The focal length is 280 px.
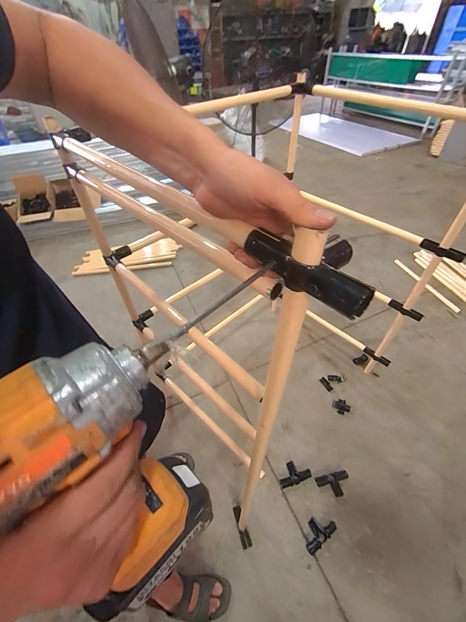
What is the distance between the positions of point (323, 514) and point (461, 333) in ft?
4.796

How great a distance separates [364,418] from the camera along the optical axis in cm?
136.0

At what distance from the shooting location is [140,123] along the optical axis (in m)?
0.284

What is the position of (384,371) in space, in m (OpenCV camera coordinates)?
(0.835, 0.333, 1.517)

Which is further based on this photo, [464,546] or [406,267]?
[406,267]

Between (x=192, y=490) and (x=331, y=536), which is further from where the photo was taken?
(x=331, y=536)

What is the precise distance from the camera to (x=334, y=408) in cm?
138.5

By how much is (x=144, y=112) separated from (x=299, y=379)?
140.4 centimetres

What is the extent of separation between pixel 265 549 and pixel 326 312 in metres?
1.202

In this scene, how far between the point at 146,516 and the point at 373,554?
4.083ft

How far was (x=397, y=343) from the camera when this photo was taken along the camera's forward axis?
65.24 inches

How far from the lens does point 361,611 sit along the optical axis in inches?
37.45

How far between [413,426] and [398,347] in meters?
0.467

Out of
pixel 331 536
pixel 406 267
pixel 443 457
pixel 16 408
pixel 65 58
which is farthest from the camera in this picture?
pixel 406 267

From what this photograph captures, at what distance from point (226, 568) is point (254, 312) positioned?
48.84 inches

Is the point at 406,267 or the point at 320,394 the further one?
the point at 406,267

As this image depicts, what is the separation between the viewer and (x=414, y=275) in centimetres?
212.4

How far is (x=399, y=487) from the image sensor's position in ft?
3.882

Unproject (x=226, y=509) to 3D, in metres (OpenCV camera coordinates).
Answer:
(-0.024, 0.797, 1.107)

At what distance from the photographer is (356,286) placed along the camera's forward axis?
0.764ft

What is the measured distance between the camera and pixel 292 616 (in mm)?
955

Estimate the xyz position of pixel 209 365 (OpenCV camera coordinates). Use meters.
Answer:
(-0.135, 0.313, 1.580)

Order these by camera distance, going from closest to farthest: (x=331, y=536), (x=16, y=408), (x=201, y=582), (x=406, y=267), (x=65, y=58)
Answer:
(x=16, y=408), (x=65, y=58), (x=201, y=582), (x=331, y=536), (x=406, y=267)
